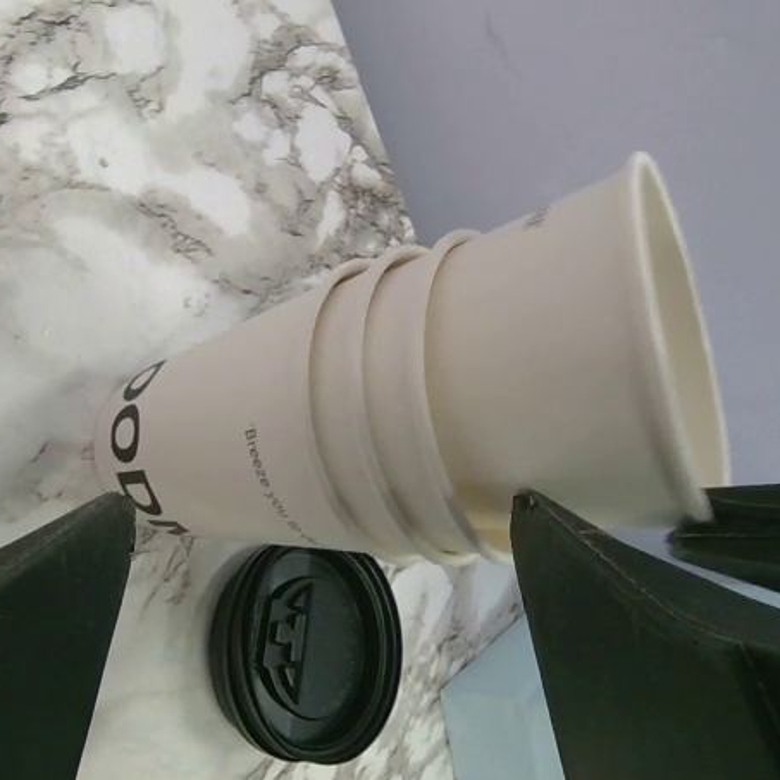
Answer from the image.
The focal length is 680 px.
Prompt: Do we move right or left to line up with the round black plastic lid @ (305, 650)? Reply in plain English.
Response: Left, as far as I can tell.

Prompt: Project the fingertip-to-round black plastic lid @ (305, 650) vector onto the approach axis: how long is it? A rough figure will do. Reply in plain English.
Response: 3 cm from the fingertips.

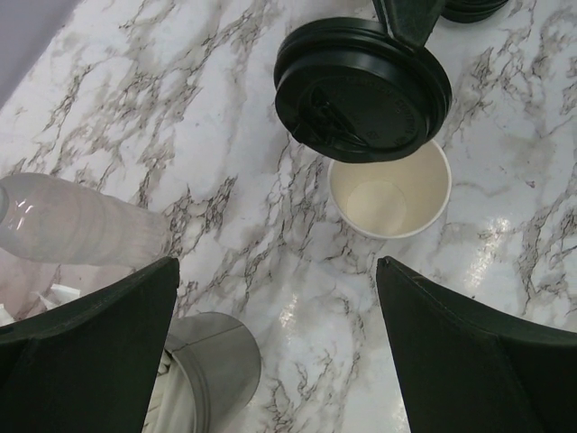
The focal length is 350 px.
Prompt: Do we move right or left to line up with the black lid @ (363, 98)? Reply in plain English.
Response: Right, as far as I can tell.

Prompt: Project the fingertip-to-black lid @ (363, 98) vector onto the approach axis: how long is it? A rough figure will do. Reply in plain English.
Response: 6 cm from the fingertips.

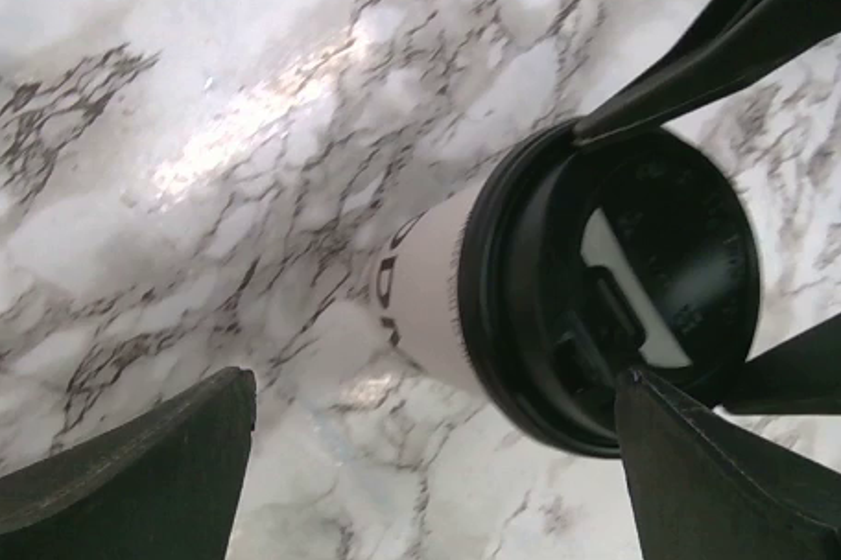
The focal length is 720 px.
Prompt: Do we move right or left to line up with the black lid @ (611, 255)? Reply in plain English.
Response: Right, as far as I can tell.

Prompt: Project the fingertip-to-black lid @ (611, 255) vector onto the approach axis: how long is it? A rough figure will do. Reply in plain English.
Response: 4 cm from the fingertips.

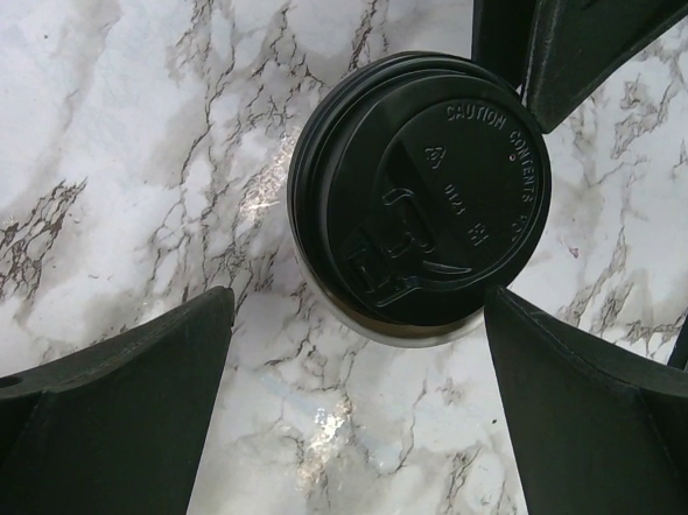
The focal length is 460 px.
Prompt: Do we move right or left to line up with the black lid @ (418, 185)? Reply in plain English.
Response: Right, as far as I can tell.

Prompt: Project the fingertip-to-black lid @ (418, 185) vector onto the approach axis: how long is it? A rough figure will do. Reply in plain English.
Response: 2 cm from the fingertips.

